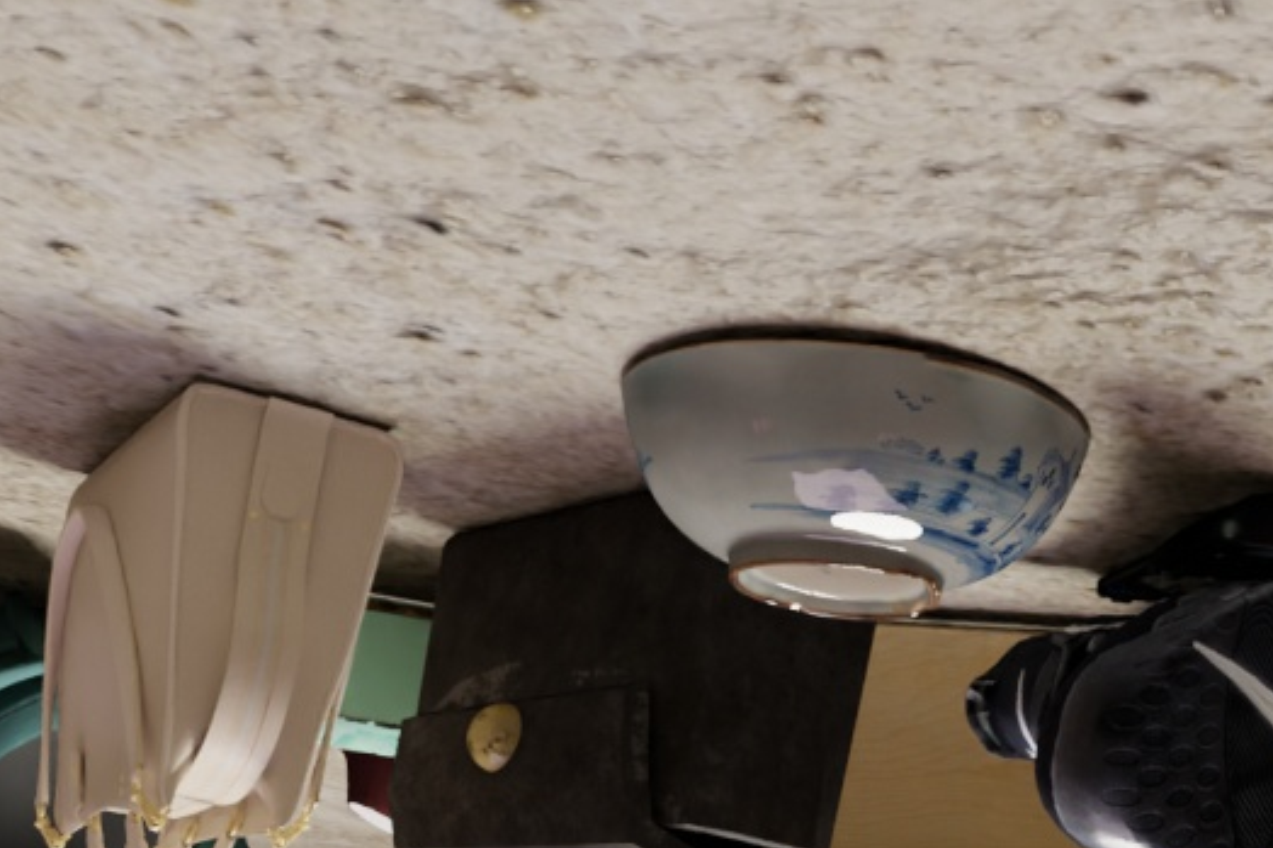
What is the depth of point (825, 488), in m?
0.660
